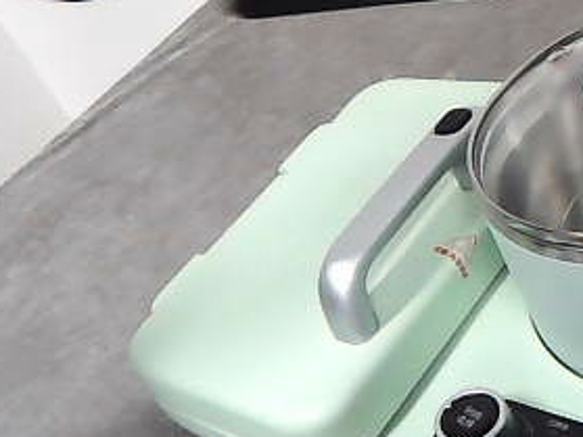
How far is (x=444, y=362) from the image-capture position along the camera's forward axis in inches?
17.53

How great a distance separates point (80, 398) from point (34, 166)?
391mm

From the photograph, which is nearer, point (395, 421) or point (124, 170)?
point (395, 421)

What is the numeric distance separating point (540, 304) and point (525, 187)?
5.1cm

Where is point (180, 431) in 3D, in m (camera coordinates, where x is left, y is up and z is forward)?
(0.068, -0.131, 0.577)

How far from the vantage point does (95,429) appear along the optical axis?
2.022 feet

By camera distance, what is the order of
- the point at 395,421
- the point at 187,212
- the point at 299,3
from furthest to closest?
the point at 187,212, the point at 395,421, the point at 299,3

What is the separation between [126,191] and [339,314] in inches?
18.10

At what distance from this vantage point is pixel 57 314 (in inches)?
29.26

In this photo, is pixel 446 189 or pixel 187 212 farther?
pixel 187 212

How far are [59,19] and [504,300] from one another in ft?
3.886

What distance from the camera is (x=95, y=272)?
76.7 cm

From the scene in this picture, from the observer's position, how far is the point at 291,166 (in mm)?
583

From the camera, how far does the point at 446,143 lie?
45.7cm

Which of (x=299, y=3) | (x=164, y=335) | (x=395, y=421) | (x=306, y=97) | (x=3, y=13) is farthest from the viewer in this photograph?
(x=3, y=13)

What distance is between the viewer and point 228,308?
1.635ft

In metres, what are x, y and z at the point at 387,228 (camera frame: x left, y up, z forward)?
(-0.045, -0.005, 0.436)

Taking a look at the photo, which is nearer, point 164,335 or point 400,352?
point 400,352

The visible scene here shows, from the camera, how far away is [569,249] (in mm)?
344

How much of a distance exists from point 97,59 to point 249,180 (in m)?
0.812

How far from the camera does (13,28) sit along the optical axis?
1.615m

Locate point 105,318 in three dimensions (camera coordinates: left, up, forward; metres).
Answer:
(0.137, -0.075, 0.710)

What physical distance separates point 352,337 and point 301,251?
86 mm
